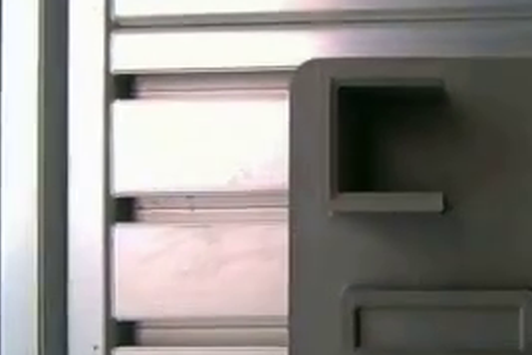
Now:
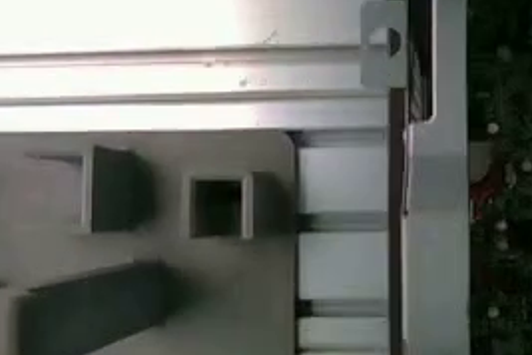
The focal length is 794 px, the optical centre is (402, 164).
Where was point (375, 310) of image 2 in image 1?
out of view
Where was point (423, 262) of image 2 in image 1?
out of view
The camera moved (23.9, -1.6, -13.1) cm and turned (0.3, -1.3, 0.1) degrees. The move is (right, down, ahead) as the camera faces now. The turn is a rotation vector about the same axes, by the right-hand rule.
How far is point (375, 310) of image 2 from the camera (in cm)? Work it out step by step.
Match in image 1: out of view, so can't triangulate
Depth by eye ≈ 37.4 cm
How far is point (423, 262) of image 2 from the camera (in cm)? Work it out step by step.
Match in image 1: out of view, so can't triangulate
Depth by eye ≈ 20.1 cm
